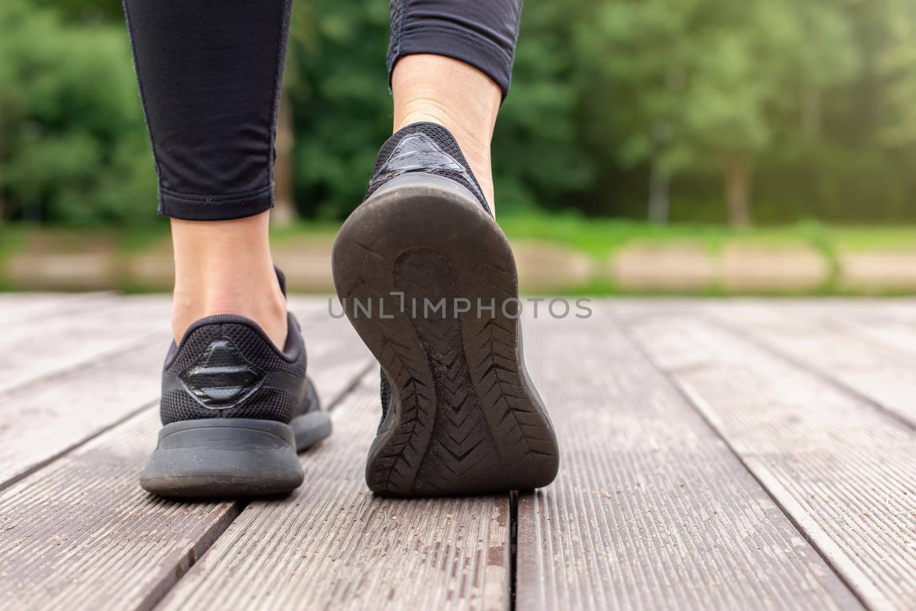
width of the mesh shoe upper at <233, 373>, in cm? 7.3 centimeters.
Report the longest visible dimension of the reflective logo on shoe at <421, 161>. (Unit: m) 0.038 meters.
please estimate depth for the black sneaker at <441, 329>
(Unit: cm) 54.7 centimeters.
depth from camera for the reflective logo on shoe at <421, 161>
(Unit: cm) 55.6 centimeters.
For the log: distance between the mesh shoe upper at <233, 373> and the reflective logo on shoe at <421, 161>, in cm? 15.2 centimeters.
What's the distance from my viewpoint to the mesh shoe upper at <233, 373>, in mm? 608 millimeters.
